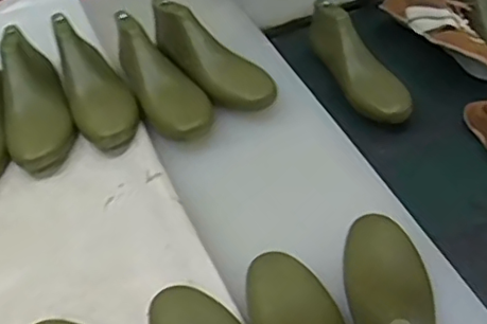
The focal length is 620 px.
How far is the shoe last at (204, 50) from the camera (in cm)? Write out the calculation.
Edge pixels: (152, 2), (273, 102)
Actual span: about 22.9 cm
Span in the image = sqrt((273 - 152)^2 + (102 - 2)^2) = 157 px
Distance from the camera = focal length * actual span / span in the image = 620 * 22.9 / 157 = 90.4 cm
